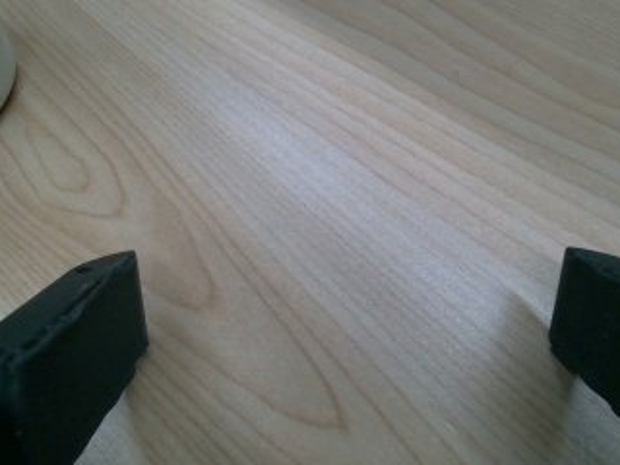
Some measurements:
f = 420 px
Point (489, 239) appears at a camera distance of 10.7cm.
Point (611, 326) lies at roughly 6.8cm from the camera.
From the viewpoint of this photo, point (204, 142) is 12.1cm away.
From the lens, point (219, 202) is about 11.2cm away.
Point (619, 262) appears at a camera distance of 7.2cm.
